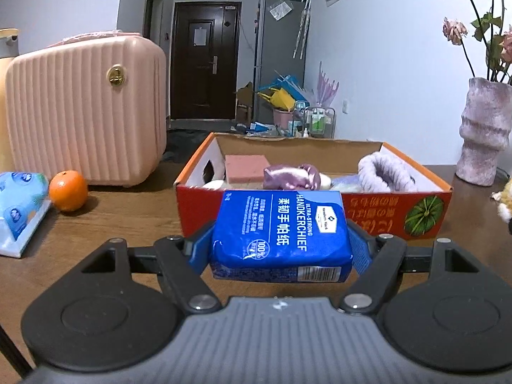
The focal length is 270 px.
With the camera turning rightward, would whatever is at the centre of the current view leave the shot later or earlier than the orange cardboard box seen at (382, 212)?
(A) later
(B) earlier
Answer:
B
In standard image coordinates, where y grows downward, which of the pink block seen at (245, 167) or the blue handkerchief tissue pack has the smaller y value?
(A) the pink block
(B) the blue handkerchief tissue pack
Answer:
A
